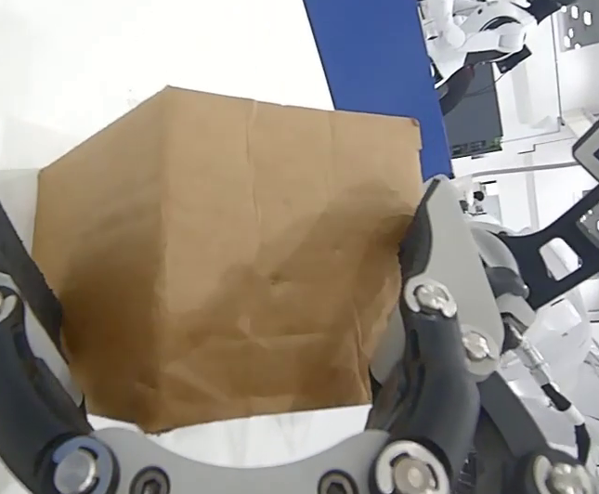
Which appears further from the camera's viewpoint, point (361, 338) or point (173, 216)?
point (361, 338)

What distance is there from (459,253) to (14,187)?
0.141 metres

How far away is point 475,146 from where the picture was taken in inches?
260.67

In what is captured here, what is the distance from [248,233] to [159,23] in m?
0.186

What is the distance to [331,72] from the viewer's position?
3.533 ft

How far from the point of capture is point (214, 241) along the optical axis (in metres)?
0.109

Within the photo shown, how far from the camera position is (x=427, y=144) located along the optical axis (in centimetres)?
117.2

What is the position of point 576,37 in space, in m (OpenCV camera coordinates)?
(4.650, -3.484, 7.451)

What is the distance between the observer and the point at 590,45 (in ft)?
24.618

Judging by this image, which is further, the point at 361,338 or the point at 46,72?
the point at 46,72

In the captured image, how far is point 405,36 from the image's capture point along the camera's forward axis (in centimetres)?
100.0

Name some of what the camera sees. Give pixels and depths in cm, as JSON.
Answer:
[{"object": "carton", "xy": [218, 256], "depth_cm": 11.0}]

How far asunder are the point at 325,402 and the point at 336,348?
0.014 metres

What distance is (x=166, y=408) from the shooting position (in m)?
0.102

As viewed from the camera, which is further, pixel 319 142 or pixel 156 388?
pixel 319 142

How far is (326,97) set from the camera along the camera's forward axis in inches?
21.80

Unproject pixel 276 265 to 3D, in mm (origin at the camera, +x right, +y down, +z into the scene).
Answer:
(-6, 5, 118)

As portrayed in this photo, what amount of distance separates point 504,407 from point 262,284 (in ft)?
0.187
